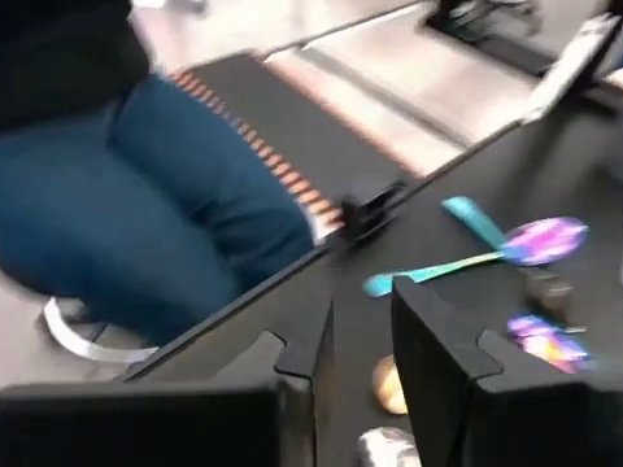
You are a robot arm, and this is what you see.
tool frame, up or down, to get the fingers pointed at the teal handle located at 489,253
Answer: down
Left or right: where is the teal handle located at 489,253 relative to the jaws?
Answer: right
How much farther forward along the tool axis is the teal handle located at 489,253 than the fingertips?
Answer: approximately 0.271 meters
